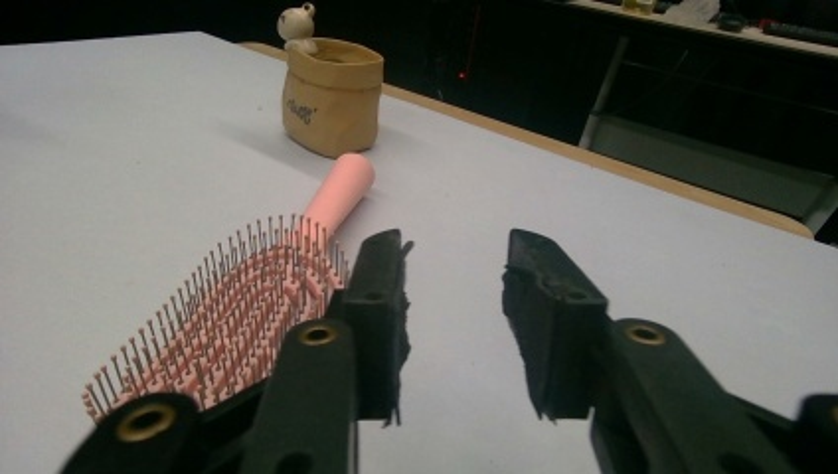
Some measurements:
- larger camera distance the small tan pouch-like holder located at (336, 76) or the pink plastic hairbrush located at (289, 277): small tan pouch-like holder
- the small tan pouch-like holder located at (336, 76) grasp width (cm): 7.7
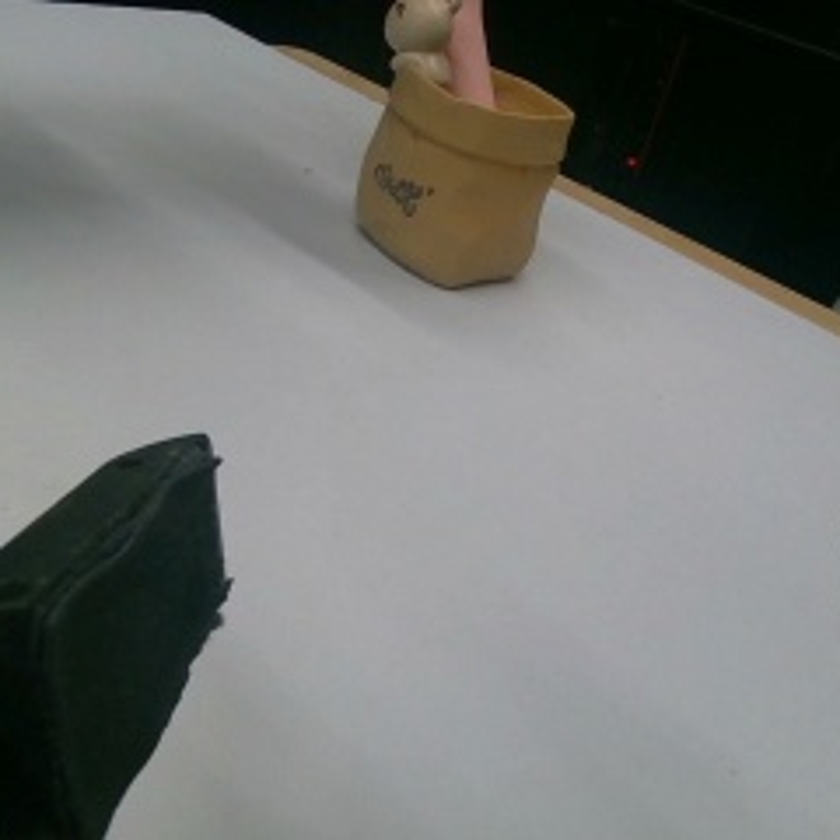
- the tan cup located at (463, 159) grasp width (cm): 7.6
